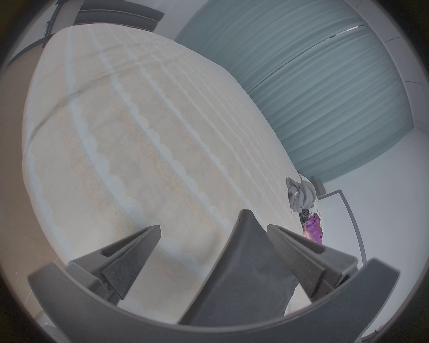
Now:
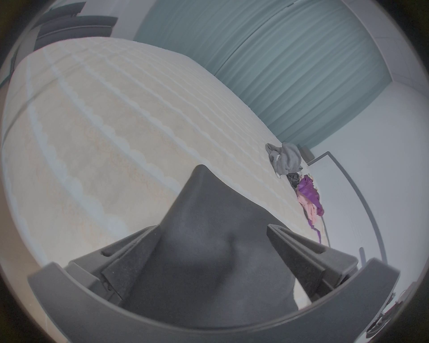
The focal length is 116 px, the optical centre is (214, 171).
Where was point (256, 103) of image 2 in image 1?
[281, 129]
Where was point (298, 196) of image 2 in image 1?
[304, 232]
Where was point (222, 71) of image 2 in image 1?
[255, 91]
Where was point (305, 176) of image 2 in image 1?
[315, 214]
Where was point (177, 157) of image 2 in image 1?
[230, 198]
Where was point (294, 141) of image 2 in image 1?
[310, 172]
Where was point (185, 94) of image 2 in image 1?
[232, 124]
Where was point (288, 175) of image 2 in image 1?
[301, 212]
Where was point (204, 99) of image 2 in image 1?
[245, 129]
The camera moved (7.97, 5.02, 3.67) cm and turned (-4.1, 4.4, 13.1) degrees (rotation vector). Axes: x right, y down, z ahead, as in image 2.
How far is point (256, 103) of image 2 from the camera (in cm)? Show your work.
Match in image 1: (281, 129)
Lens distortion: too large to triangulate
Estimated depth ≈ 132.0 cm
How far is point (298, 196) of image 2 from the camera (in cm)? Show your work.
Match in image 1: (304, 232)
Lens distortion: too large to triangulate
Estimated depth ≈ 51.6 cm
